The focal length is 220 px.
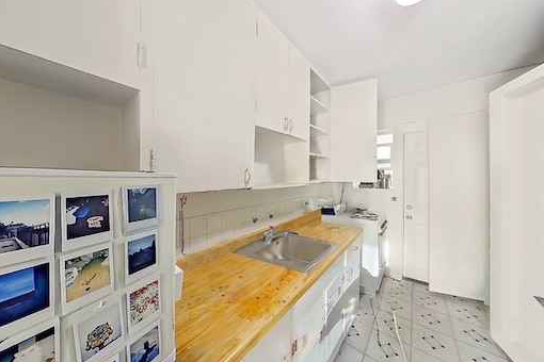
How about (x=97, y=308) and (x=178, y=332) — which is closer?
(x=97, y=308)

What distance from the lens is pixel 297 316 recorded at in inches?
43.8

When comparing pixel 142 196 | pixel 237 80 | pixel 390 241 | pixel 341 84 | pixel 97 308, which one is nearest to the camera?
pixel 97 308

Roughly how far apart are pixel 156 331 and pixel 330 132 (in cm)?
220

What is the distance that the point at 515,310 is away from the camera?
1573mm

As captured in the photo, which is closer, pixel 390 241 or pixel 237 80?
pixel 237 80

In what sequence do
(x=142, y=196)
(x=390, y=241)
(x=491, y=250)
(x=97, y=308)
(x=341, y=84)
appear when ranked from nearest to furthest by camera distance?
(x=97, y=308), (x=142, y=196), (x=491, y=250), (x=341, y=84), (x=390, y=241)

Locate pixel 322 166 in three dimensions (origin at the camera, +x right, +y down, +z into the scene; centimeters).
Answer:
(56, -16, 239)

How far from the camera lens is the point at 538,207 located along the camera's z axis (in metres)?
1.38

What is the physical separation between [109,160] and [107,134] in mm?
98

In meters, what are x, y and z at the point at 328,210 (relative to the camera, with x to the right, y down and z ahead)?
(0.69, 0.35, 2.67)

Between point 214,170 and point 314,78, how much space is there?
1.56 meters

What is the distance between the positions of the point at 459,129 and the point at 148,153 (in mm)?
2986

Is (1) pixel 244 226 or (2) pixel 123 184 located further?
(1) pixel 244 226

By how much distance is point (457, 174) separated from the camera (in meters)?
2.37

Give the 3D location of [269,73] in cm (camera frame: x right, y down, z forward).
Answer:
(-1, -67, 138)

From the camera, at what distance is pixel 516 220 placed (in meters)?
1.53

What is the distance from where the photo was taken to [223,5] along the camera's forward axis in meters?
1.05

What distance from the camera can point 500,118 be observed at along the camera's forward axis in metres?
1.63

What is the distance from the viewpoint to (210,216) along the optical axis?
4.75 feet

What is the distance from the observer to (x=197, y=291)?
1101 mm

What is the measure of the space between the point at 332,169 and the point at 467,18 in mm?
1511

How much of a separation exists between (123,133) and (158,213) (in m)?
0.58
